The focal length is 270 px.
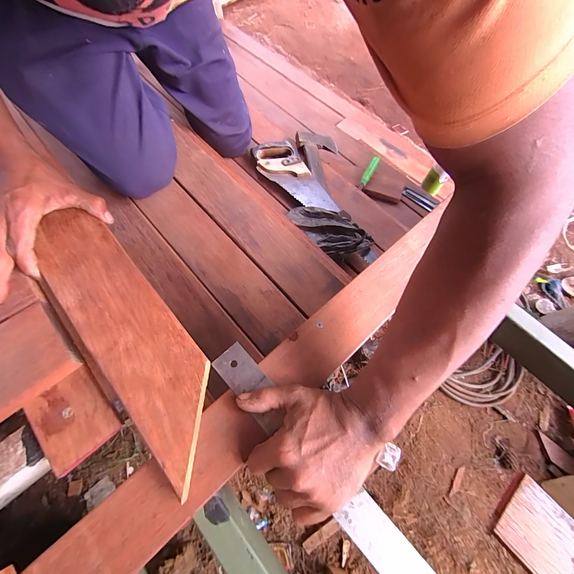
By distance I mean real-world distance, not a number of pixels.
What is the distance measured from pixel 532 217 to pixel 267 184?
1.981 ft

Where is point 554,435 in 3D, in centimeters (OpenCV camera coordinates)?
(89.1, 49.4, 89.9)

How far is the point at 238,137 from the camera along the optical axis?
2.182ft

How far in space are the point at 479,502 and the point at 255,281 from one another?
995 millimetres

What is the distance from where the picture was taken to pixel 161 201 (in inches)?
20.14

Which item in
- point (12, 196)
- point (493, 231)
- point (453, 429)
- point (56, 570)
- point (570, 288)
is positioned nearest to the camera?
point (493, 231)

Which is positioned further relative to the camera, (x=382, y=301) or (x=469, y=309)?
(x=382, y=301)

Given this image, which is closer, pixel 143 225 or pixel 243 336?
pixel 243 336

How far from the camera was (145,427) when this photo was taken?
254 mm

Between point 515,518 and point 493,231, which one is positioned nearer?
point 493,231

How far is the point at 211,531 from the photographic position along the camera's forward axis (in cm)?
25.0

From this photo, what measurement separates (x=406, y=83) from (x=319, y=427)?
27.6cm

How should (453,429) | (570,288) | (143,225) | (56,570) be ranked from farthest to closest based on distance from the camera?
(570,288), (453,429), (143,225), (56,570)

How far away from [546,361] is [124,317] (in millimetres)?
527

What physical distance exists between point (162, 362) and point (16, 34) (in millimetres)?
422

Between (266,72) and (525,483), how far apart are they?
1.756 m

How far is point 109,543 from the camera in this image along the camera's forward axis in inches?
9.18

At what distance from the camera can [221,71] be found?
0.537 meters

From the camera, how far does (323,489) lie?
22.8 cm

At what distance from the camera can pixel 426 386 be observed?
9.02 inches

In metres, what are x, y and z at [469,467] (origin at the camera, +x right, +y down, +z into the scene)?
(0.581, 0.573, 0.857)

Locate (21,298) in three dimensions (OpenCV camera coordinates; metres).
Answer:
(-0.293, 0.012, 0.298)

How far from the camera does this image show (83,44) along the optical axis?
36.2 cm
